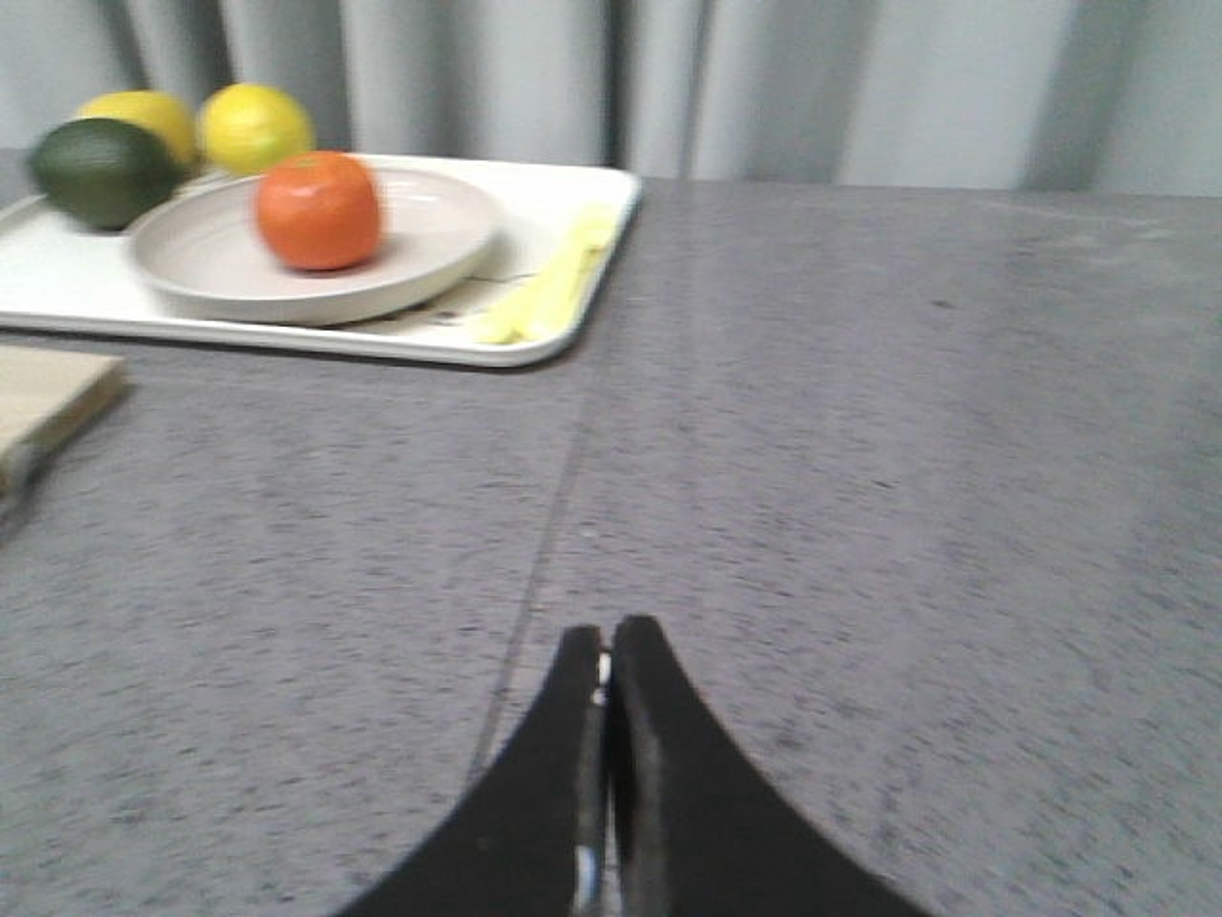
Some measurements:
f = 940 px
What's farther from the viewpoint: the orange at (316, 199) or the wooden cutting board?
orange

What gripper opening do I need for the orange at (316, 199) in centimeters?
6

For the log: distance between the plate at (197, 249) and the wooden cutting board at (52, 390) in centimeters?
17

